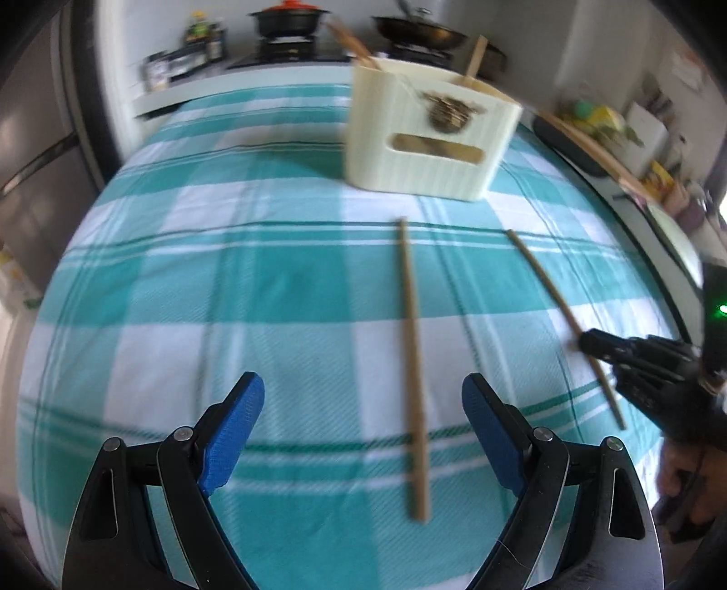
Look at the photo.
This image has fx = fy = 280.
Q: Is point (143, 189) less than 200 mm away from where the picture was taken?
A: no
Q: What distance is point (489, 326) from the camera at? Tell me briefly.
A: The z-distance from the camera to point (489, 326) is 190 mm.
Q: How far does the camera sit from the teal-and-white checked tablecloth at pixel (191, 290)? Answer in a sentence.
A: Looking through the camera, the teal-and-white checked tablecloth at pixel (191, 290) is about 179 mm away.
Q: Depth estimate for point (203, 157), please. Tell me briefly.
A: The camera sees point (203, 157) at a depth of 289 mm.
Q: How far does the camera sit from point (296, 375)? Answer in a sentence.
A: In this image, the depth of point (296, 375) is roughly 156 mm.
Q: Can you tell how far point (404, 139) is from the camera? Tell me briefly.
A: The depth at point (404, 139) is 220 mm.
Q: checking depth order, point (370, 214) or point (493, 336) nearer the camera? Answer in a sentence.
A: When point (370, 214) and point (493, 336) are compared by distance to the camera, the closer is point (493, 336).
